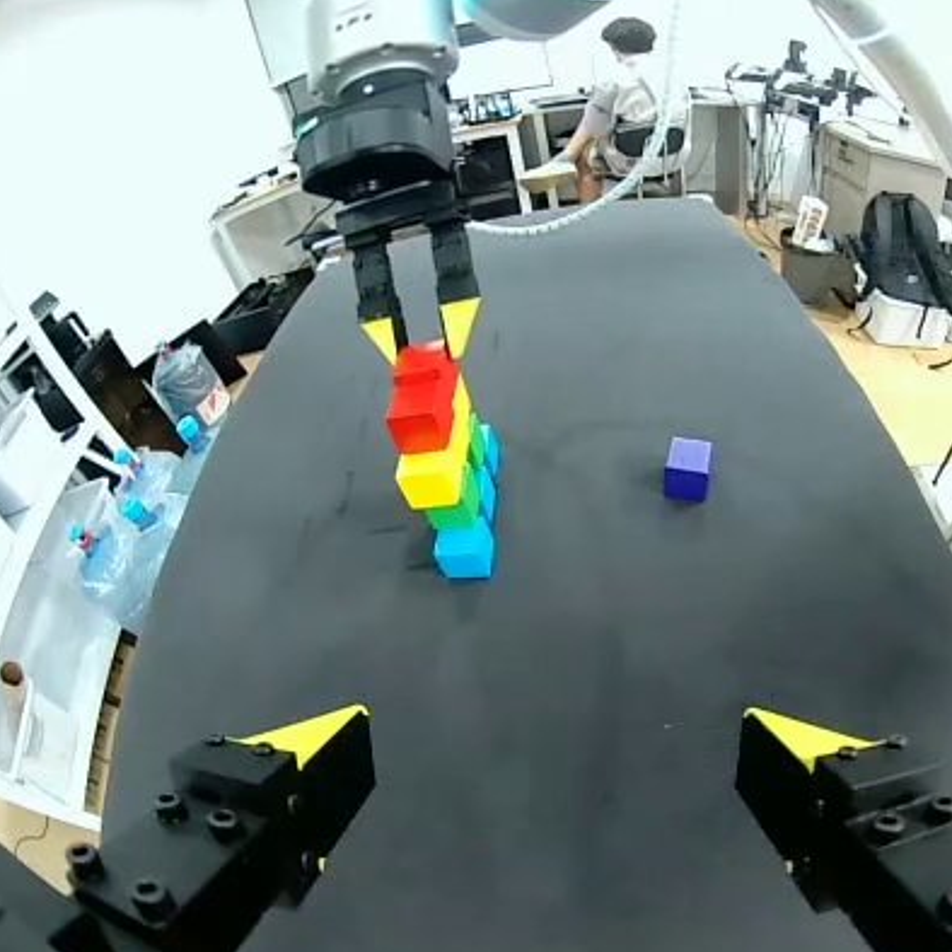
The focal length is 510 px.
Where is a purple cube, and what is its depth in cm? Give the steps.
Position in the image: (687, 472)
Edges: (685, 498), (690, 438)
Size in pixels = √((690 - 685)² + (498 - 438)²) = 60 px
Physical size ≈ 4.2 cm
Depth = focal length × physical size / size in pixels = 510 × 4.2 / 60 = 35.7 cm
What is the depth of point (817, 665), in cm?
26.8
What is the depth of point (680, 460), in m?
0.335
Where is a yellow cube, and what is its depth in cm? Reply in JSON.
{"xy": [428, 477], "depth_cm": 28.2}
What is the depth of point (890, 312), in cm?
143.8
